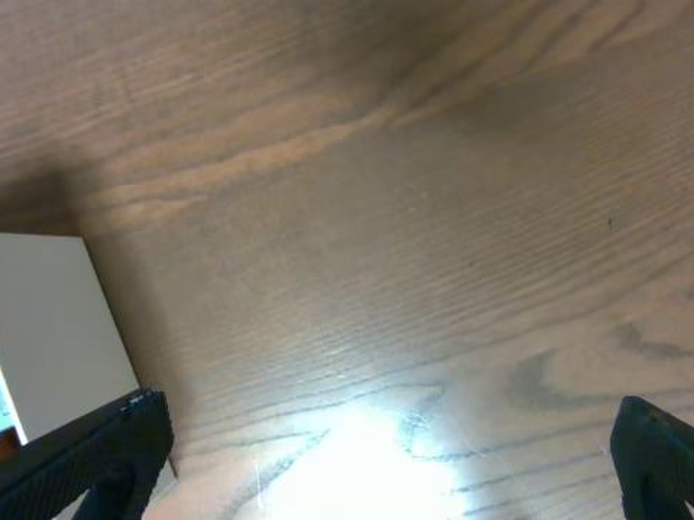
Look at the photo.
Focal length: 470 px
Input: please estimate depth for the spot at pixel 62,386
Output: 27.0 cm
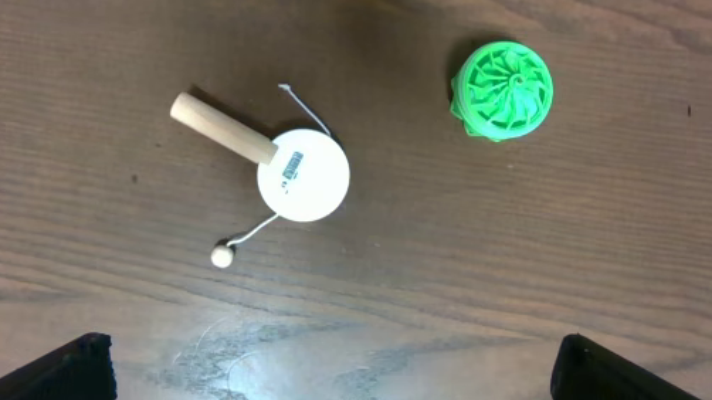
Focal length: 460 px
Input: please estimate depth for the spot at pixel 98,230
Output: 24.5 cm
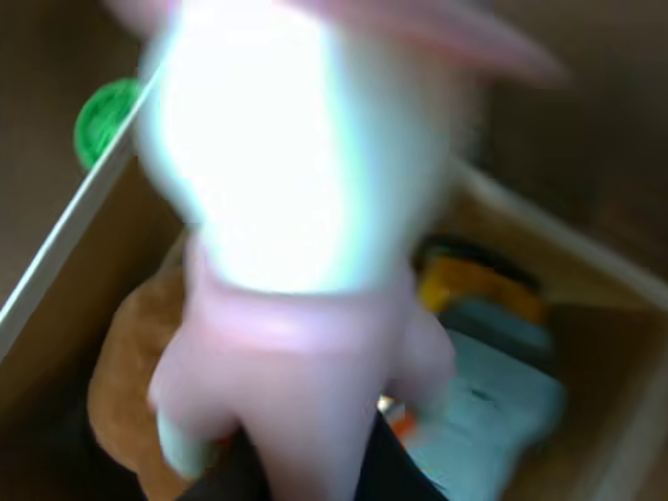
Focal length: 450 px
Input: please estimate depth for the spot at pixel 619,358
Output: 15.9 cm
